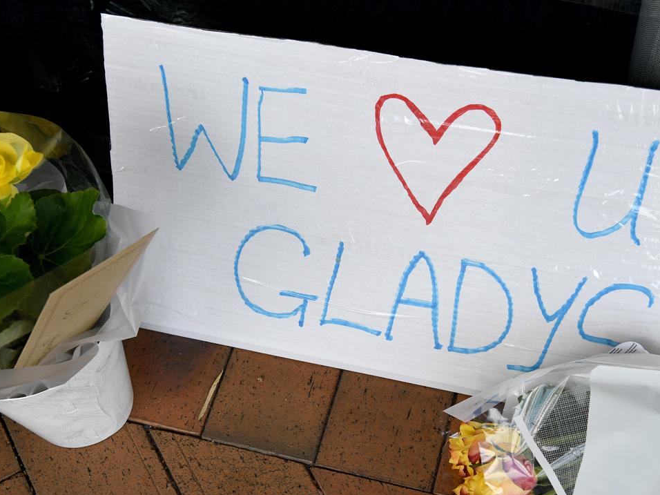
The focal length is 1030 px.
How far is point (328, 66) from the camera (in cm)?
95.9
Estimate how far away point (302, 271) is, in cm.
105.5
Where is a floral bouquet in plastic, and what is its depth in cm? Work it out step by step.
Location: (495, 462)
Edges: (449, 439), (556, 493)
Apparent size = sqrt((556 - 449)^2 + (493 - 439)^2) = 120 px
Actual size ≈ 11.5 cm
Depth = focal length * actual size / apparent size = 1030 * 11.5 / 120 = 98.7 cm
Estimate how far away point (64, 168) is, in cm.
96.0
